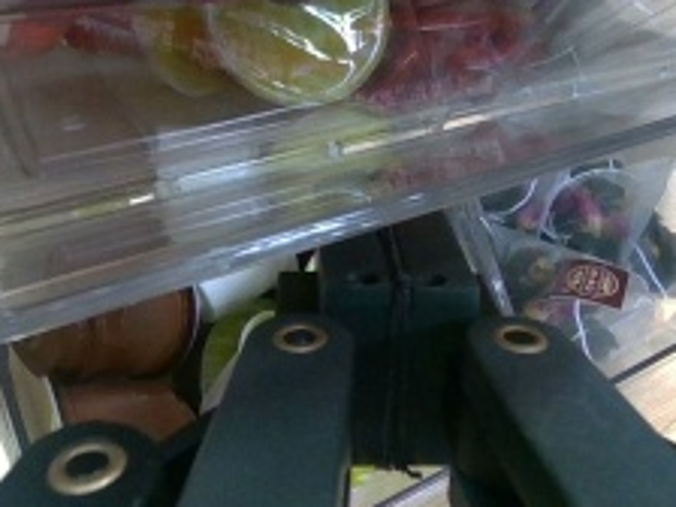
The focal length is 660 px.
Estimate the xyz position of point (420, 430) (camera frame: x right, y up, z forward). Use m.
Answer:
(0.011, -0.024, 0.090)

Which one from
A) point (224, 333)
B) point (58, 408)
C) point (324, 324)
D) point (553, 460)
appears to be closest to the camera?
point (553, 460)

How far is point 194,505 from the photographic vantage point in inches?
2.14

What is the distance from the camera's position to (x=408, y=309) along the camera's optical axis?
3.43 inches

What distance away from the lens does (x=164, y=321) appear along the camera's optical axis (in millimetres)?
170

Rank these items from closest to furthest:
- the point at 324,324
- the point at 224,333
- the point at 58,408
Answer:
the point at 324,324, the point at 58,408, the point at 224,333

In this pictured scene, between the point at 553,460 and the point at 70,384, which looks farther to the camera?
the point at 70,384

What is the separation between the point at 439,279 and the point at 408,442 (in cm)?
2.3

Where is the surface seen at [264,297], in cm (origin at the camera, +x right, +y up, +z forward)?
(-2.3, -1.3, 20.1)

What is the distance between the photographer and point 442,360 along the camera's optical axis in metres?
0.09

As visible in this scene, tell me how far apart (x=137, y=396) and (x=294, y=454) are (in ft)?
0.35

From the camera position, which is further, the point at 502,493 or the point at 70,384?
the point at 70,384

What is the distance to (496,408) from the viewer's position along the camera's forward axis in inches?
2.72

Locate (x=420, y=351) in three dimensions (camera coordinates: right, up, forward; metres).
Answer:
(0.011, -0.013, 0.088)

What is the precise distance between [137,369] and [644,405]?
0.22 meters

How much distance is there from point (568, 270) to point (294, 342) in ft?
0.52

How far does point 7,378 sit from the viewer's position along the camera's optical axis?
0.461 feet

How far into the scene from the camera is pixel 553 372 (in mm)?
72

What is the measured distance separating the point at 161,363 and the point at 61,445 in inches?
4.31

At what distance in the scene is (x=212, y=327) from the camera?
189 mm

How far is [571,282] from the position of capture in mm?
215

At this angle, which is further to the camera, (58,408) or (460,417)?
(58,408)

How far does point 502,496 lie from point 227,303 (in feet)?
0.41
